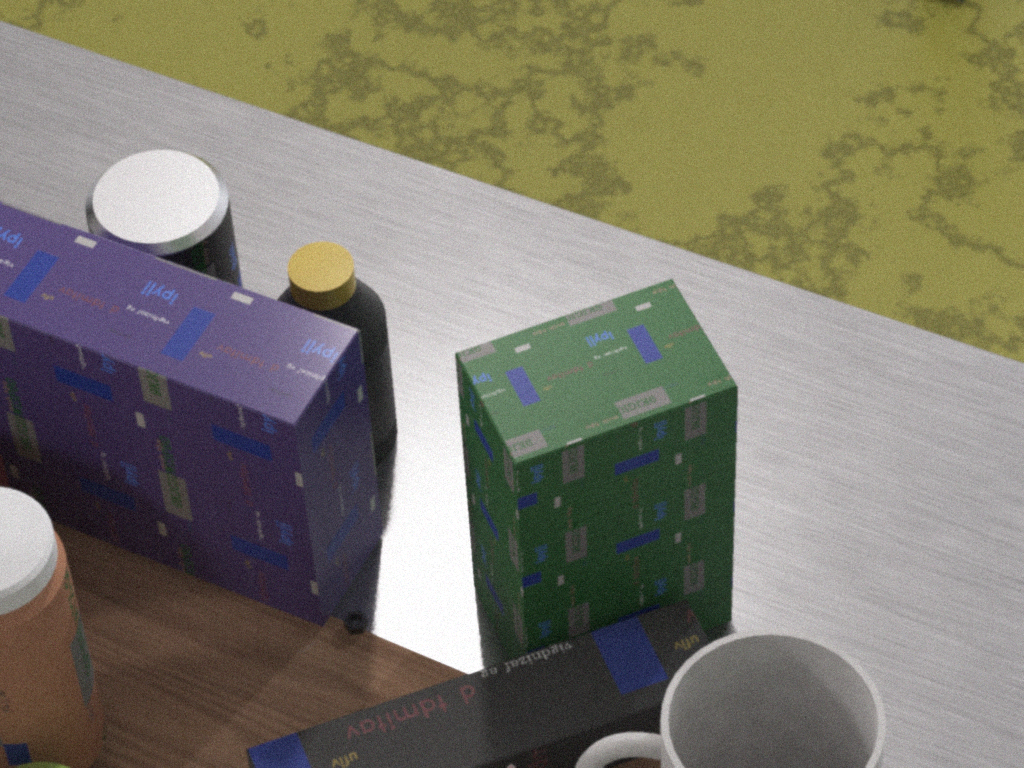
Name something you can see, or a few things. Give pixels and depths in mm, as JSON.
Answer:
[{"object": "nut", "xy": [354, 617], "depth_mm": 1470}]

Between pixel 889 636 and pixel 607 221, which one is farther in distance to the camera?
pixel 607 221

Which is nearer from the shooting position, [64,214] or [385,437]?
[385,437]

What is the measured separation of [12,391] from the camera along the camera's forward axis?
4.734ft

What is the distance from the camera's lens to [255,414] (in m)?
1.36

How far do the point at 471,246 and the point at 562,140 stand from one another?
4.274ft

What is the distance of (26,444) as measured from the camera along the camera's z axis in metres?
1.47

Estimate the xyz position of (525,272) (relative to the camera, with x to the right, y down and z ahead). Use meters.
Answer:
(0.007, -0.055, 1.605)

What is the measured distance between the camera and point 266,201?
164.2cm

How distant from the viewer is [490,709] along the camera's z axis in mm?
1393

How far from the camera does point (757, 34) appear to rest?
117.56 inches

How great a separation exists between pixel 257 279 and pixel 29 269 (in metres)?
0.21

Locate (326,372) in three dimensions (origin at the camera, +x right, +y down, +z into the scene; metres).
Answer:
(-0.079, -0.005, 1.374)

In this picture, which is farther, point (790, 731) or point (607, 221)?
point (607, 221)

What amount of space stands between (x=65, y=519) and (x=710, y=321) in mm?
328

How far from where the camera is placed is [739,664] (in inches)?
52.91

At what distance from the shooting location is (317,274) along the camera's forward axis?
144.8 cm

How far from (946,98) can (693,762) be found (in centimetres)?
163.2
